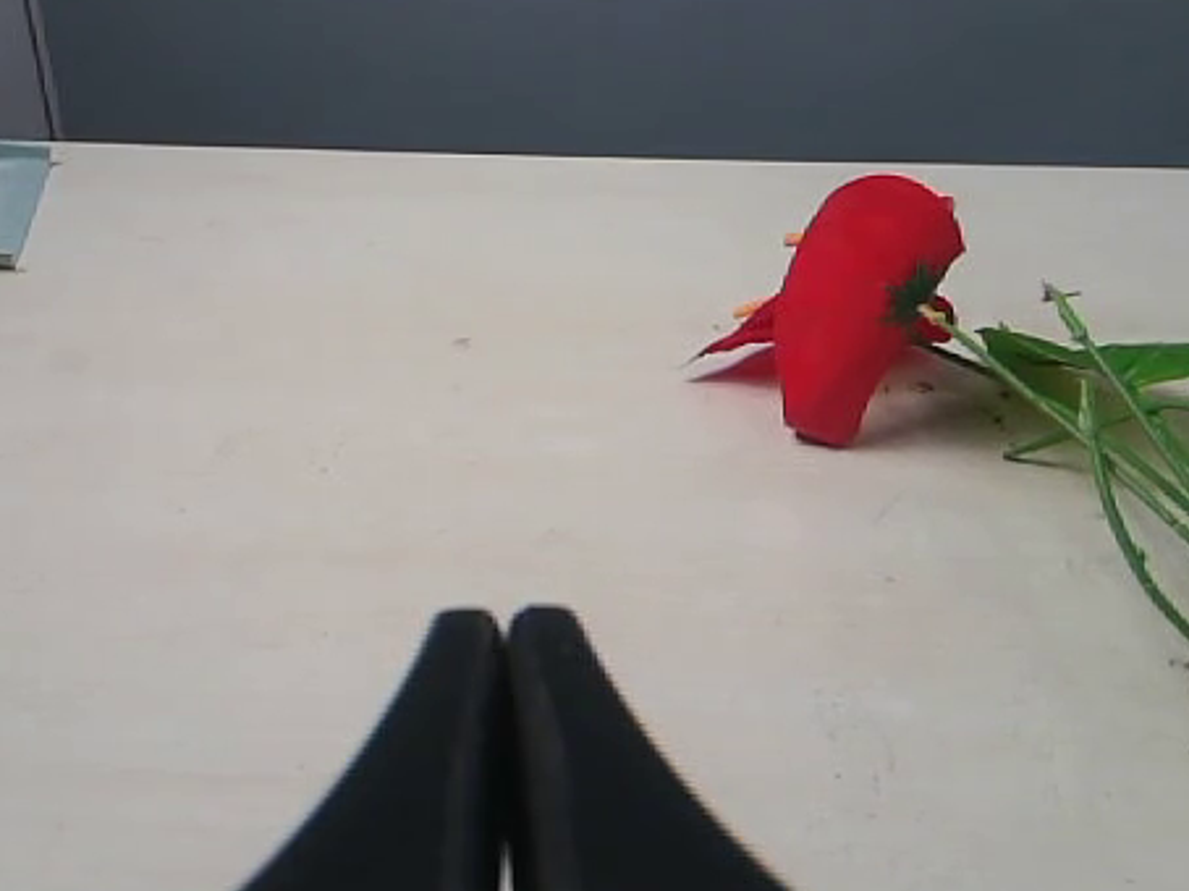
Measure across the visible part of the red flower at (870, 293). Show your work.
Actual size ≈ 9.0 cm
Edge pixels: (784, 403), (947, 195)
Apparent size = √((947 − 784)² + (403 − 195)²) = 264 px
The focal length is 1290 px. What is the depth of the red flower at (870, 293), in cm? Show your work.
Distance from the camera = focal length × actual size / apparent size = 1290 × 9.0 / 264 = 44.0 cm
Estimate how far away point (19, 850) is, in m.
0.319
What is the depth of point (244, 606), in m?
0.392
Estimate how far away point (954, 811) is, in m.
0.333
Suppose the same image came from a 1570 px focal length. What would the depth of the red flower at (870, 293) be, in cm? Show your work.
Distance from the camera = focal length × actual size / apparent size = 1570 × 9.0 / 264 = 53.5 cm
